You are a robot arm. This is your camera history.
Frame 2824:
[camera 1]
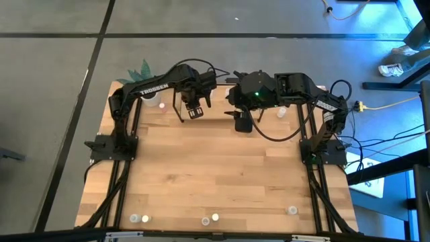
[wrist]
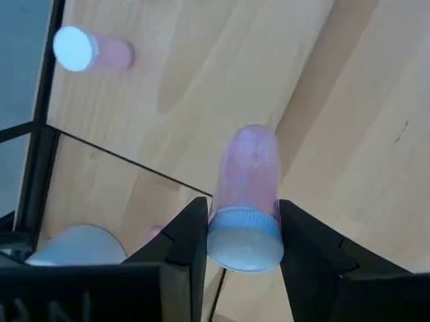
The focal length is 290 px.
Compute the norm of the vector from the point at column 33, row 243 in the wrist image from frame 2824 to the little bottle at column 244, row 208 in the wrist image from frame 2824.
It comes to 37.8 centimetres.
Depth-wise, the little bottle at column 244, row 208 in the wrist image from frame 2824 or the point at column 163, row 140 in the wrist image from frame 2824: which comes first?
The little bottle at column 244, row 208 in the wrist image from frame 2824 is in front.
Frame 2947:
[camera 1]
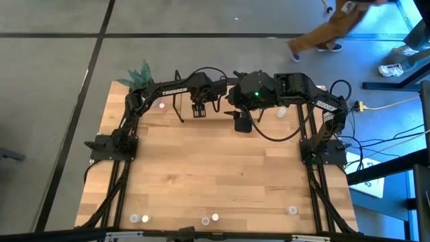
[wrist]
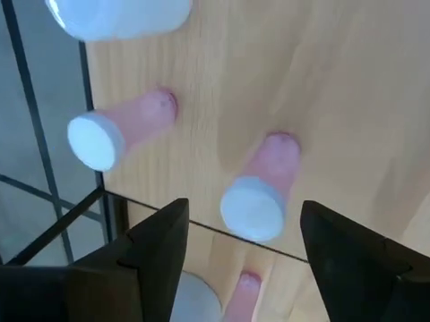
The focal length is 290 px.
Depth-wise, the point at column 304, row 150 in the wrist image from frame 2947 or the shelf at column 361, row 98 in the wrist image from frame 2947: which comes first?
Pretty sure it's the shelf at column 361, row 98 in the wrist image from frame 2947.
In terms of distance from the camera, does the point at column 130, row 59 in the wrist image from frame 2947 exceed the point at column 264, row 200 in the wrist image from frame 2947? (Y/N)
Y.
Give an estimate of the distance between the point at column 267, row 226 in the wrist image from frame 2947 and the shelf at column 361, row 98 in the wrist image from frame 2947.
Approximately 7.8 centimetres.
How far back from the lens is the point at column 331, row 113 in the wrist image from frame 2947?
The point at column 331, row 113 in the wrist image from frame 2947 sits about 14.5 centimetres away.
